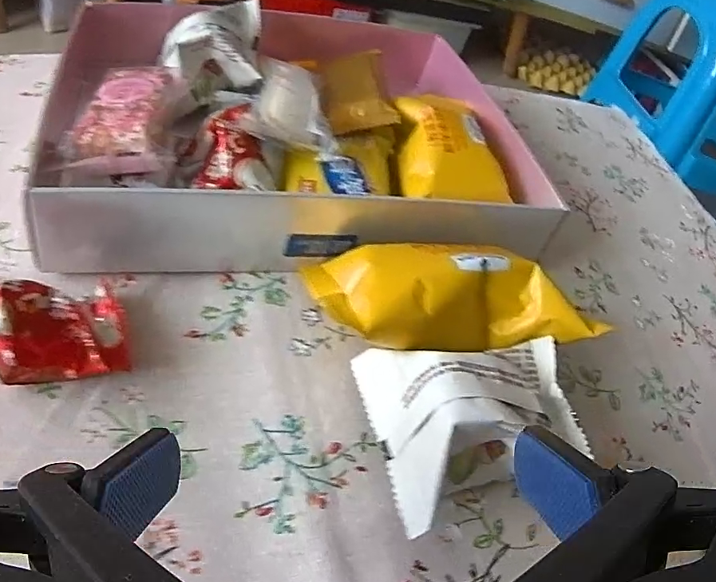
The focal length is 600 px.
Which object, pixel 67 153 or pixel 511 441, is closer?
pixel 511 441

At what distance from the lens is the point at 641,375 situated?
0.287m

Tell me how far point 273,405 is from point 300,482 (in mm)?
33

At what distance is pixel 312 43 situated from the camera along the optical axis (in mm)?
379

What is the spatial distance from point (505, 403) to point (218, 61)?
24.3 centimetres

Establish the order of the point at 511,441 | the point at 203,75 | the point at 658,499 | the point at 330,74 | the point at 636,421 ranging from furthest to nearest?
the point at 330,74, the point at 203,75, the point at 636,421, the point at 511,441, the point at 658,499

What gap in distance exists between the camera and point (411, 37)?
15.55 inches

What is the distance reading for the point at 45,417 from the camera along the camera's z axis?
0.194 meters

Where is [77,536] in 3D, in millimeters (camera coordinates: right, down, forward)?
(-39, 34, 72)

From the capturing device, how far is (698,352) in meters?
0.315

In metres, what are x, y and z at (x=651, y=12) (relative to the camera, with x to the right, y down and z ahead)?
(0.604, -0.571, 1.021)

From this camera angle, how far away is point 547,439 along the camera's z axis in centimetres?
12.6

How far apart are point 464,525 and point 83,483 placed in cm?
15.2

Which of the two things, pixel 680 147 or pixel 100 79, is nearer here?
pixel 100 79

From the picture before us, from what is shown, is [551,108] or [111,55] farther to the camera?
[551,108]

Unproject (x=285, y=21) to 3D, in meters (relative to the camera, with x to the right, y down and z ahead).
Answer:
(-0.048, -0.177, 0.364)

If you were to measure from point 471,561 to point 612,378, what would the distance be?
0.132 meters

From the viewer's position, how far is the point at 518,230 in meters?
0.285

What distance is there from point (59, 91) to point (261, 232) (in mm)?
134

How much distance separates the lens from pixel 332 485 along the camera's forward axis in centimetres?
20.4

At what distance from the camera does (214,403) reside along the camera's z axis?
217 millimetres

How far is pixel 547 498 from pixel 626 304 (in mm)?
241

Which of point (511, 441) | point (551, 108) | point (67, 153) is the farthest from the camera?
point (551, 108)
